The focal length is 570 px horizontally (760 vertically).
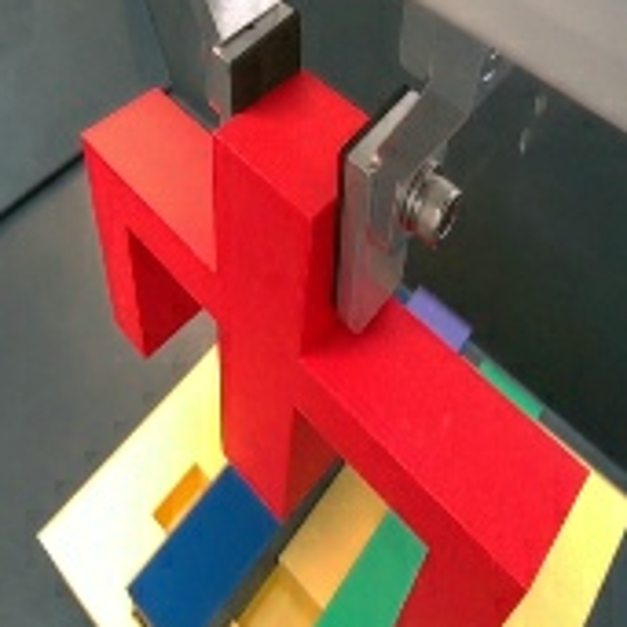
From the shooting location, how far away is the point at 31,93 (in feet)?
1.576

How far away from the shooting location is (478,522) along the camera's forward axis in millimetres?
127

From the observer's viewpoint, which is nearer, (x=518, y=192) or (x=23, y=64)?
(x=518, y=192)

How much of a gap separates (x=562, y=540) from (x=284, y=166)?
25.6 cm

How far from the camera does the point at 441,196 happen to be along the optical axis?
0.382 ft

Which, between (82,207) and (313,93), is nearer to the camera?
(313,93)

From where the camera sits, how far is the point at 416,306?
0.282 m

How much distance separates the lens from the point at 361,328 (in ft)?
0.470

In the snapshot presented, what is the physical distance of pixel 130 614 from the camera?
27.1 centimetres

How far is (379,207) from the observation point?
0.382 feet

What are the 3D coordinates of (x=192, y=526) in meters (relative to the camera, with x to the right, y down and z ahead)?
(-0.058, 0.077, 0.268)

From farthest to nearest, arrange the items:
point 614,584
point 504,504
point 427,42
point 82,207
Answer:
point 82,207 > point 614,584 > point 504,504 > point 427,42

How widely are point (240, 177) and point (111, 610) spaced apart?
0.210 meters

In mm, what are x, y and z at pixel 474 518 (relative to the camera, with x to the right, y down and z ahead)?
(36, 34, 127)

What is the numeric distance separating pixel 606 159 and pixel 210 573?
0.868 ft

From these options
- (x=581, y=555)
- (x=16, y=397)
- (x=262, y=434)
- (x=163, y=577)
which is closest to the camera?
(x=262, y=434)

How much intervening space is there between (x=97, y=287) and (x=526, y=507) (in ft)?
1.244

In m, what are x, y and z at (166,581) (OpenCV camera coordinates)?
(-0.067, 0.092, 0.254)

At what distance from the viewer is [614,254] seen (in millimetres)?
339

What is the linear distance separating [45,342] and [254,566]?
0.235 metres

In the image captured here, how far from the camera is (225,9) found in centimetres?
12.9

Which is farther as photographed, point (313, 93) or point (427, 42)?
point (313, 93)

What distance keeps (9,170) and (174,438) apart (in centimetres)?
26.8
